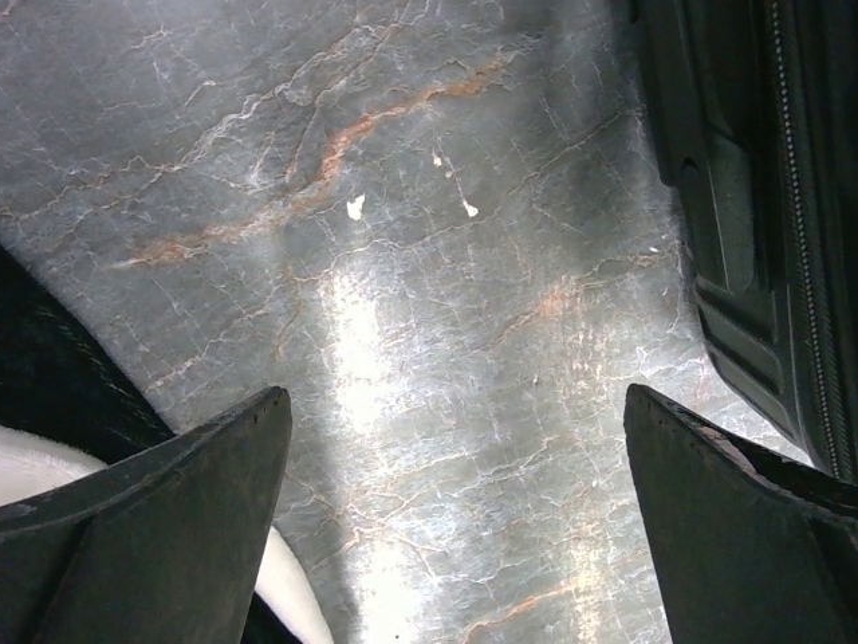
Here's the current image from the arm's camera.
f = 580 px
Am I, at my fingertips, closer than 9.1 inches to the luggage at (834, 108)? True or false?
true

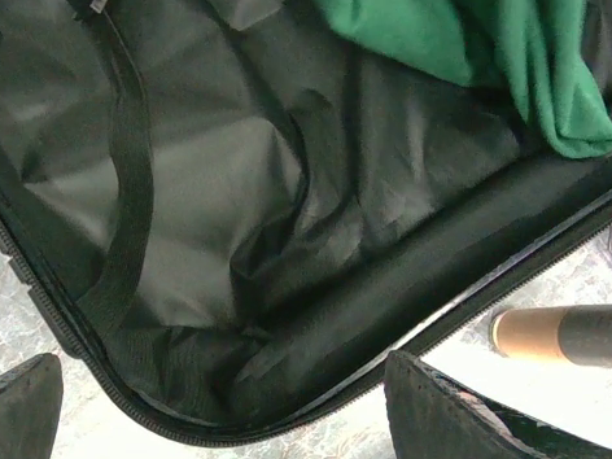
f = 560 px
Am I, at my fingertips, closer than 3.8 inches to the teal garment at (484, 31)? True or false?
false

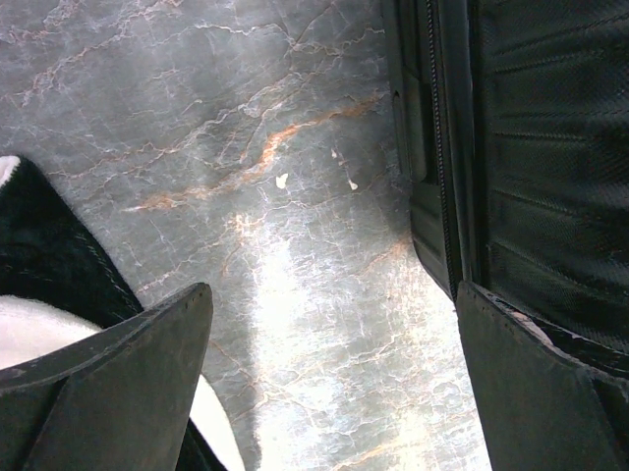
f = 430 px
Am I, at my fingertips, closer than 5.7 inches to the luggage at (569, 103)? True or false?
true

